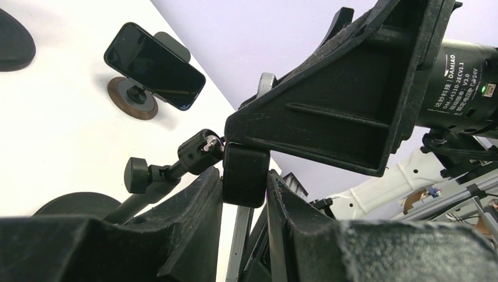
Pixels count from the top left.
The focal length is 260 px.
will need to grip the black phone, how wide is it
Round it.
0.07 meters
